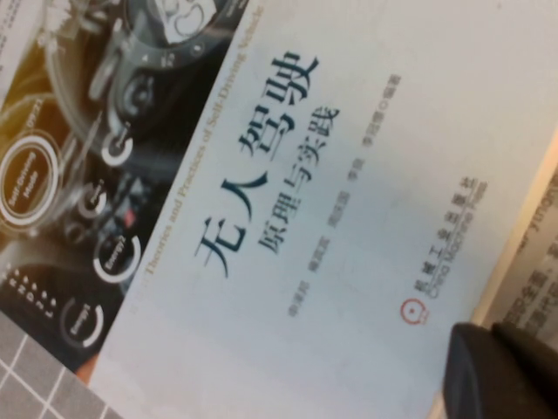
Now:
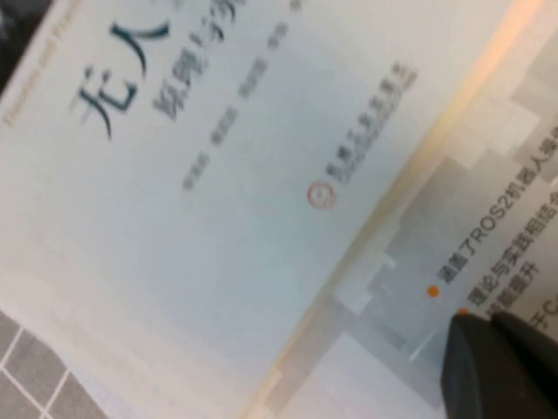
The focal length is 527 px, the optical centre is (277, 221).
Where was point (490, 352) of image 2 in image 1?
on the gripper
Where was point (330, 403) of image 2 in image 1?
out of view
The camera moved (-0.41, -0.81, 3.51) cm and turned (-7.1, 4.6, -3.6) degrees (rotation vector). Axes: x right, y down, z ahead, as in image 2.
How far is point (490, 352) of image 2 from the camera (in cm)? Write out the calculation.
Match in image 1: it moves with the camera, so can't triangulate
Estimated depth ≈ 10.0 cm
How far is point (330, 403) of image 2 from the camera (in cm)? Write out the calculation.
Match in image 1: out of view, so can't triangulate
Estimated depth ≈ 17.6 cm
